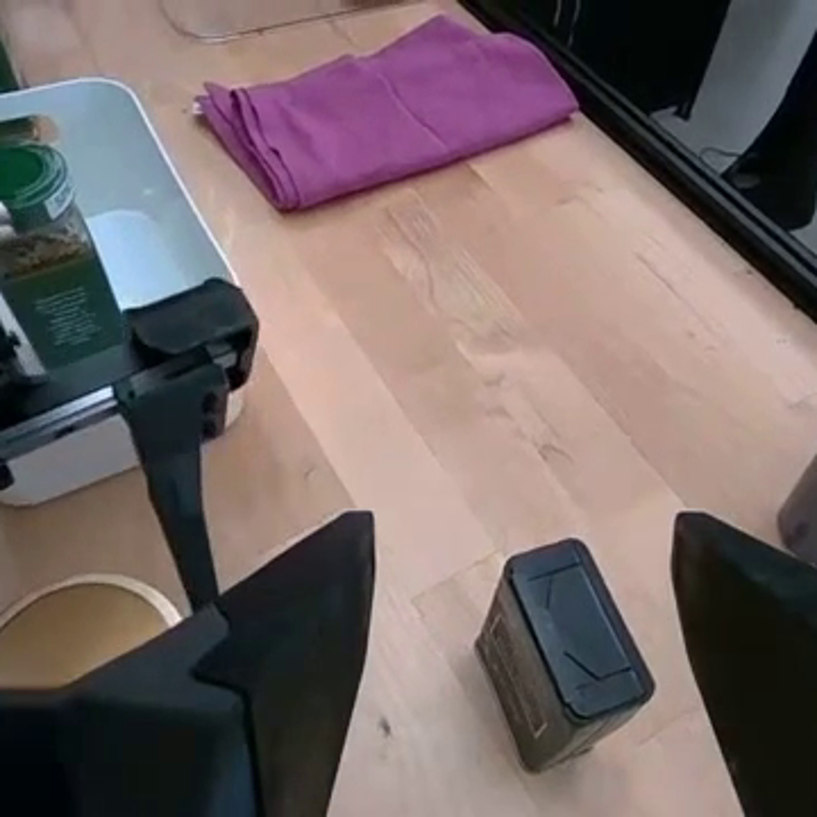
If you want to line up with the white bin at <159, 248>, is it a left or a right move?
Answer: It's left for the white bin at <159, 248>.
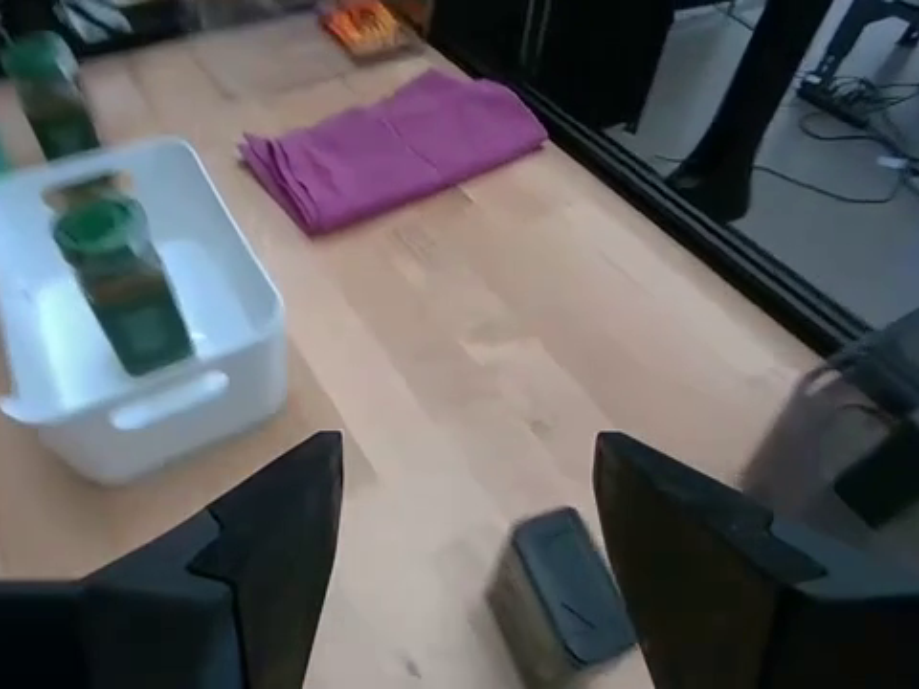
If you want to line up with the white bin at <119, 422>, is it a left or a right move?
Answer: It's left for the white bin at <119, 422>.
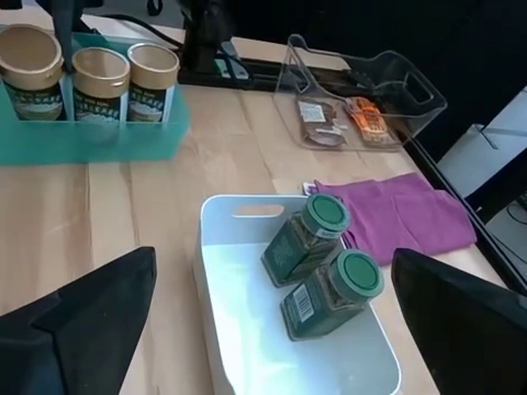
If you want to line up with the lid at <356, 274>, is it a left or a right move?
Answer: It's right for the lid at <356, 274>.
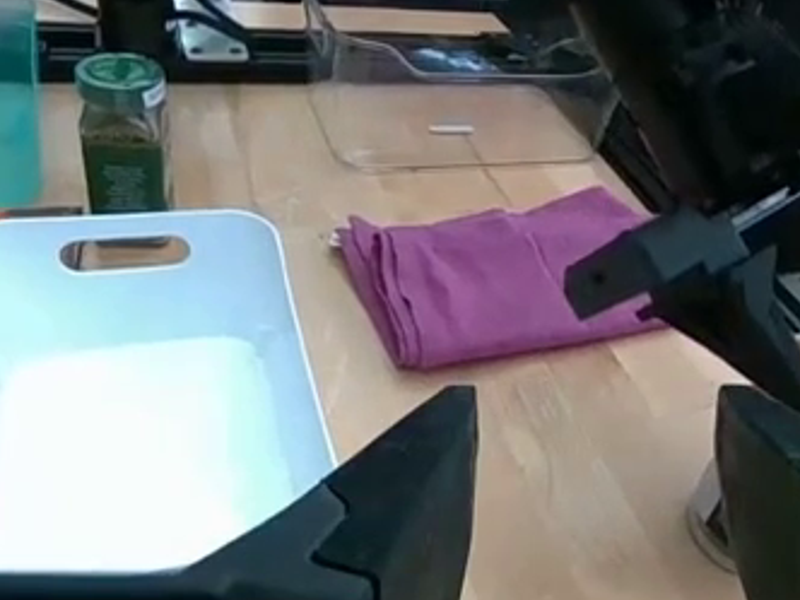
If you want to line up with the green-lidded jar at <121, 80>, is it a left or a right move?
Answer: It's left for the green-lidded jar at <121, 80>.
